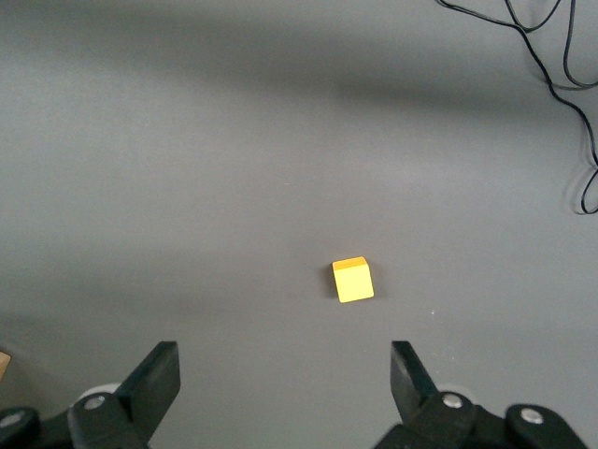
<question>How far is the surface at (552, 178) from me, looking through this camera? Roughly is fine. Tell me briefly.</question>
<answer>Depth: 543 mm.</answer>
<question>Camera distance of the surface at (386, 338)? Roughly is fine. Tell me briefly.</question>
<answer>Approximately 585 mm.</answer>
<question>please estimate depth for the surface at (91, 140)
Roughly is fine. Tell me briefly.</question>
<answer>Depth: 545 mm.</answer>
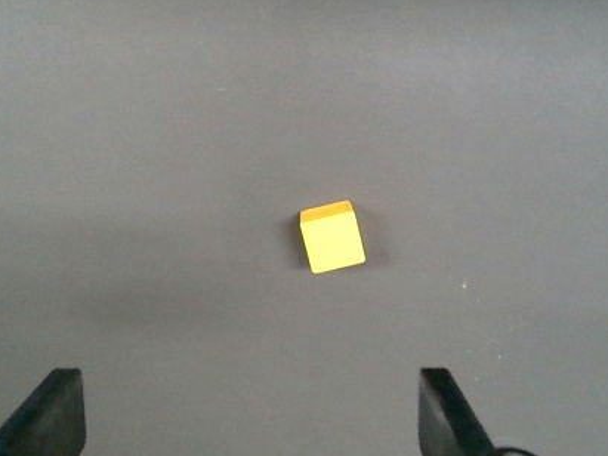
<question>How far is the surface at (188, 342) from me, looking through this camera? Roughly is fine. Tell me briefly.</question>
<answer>Depth: 599 mm.</answer>
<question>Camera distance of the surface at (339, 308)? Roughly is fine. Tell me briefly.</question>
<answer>Approximately 593 mm.</answer>
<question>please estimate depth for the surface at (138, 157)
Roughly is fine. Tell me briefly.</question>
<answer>Depth: 549 mm.</answer>
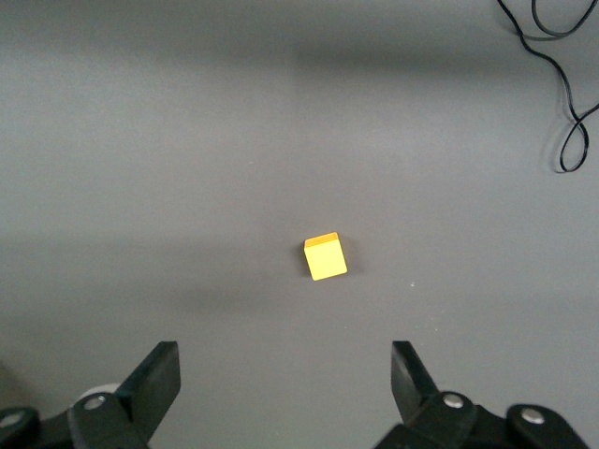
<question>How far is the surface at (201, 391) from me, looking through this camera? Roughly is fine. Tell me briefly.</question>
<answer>Depth: 609 mm.</answer>
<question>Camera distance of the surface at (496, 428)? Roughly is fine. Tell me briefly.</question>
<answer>Approximately 99 mm.</answer>
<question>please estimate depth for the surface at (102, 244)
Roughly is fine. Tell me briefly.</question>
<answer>Depth: 560 mm.</answer>
